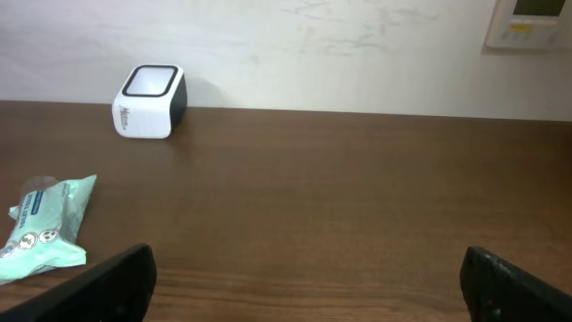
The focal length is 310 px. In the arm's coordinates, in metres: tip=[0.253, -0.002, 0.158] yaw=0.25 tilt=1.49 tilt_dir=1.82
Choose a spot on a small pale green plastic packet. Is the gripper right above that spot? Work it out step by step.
Small pale green plastic packet: at (40, 249)
Spot straight below the gripper: below the image
Offset right in the image ≈ -0.227 m
Offset up in the image ≈ 0.122 m
Image right, in the arm's axes = (cos(yaw), sin(yaw)) = (cos(0.25), sin(0.25)) = (0.969, 0.247)
Image up, in the arm's axes = (-sin(yaw), cos(yaw)) = (-0.247, 0.969)
Move = offset right * image right + offset up * image up = -0.227 * (0.969, 0.247) + 0.122 * (-0.247, 0.969) = (-0.250, 0.062) m
Target = tip + move = (0.253, -0.002) + (-0.250, 0.062) = (0.003, 0.060) m
Distance to move = sqrt((-0.250)^2 + 0.062^2) = 0.258 m
Lined up (within 0.02 m)? 0.258 >= 0.02, so no
